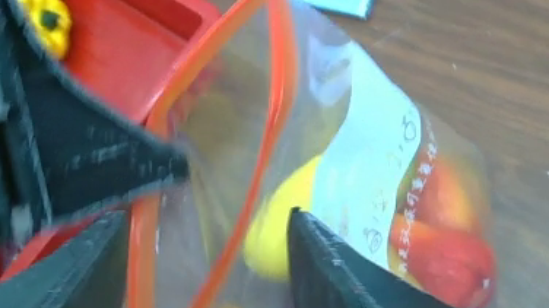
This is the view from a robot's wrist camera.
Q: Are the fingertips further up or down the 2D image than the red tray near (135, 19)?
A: down
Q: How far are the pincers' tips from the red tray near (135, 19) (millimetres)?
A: ~442 mm
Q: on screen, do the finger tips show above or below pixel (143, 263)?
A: above
